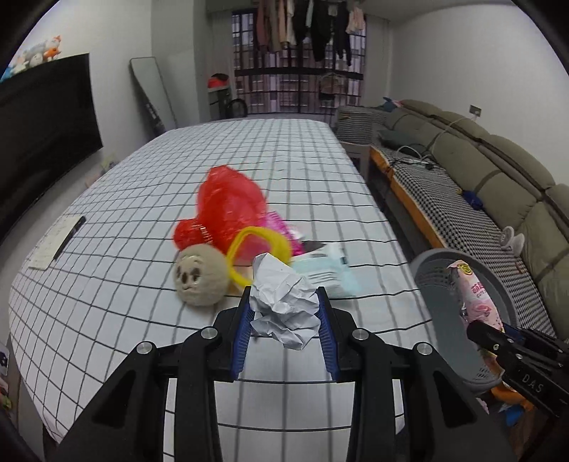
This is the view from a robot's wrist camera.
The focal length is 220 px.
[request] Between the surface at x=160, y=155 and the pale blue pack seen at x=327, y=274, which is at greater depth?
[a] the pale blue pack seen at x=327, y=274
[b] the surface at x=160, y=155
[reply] b
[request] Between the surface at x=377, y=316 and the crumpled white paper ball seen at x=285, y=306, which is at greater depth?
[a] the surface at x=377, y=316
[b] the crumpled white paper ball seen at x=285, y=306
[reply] a
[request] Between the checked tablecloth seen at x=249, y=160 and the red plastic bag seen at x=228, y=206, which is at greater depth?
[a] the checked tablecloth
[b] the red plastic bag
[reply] a
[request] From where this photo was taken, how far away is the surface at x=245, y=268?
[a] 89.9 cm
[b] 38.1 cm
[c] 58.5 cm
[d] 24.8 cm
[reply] d
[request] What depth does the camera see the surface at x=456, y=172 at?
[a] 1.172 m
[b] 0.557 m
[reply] a
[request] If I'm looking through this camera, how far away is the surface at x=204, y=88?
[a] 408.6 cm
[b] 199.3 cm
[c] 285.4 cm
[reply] b
